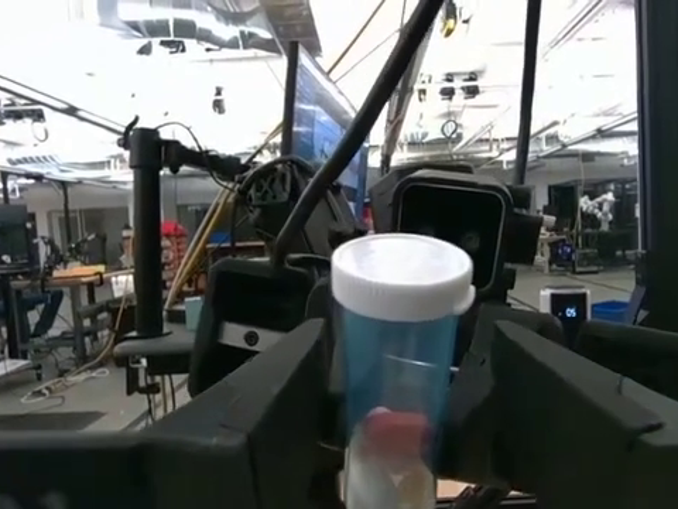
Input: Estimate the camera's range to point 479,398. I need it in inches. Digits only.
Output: 4.2
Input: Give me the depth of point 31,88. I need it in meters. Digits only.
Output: 4.119
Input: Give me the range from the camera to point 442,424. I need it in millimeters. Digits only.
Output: 92
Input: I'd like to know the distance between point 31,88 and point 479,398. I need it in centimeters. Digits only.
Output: 504.0
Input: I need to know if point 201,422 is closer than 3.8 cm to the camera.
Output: No.
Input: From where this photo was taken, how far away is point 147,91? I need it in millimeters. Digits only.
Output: 4298
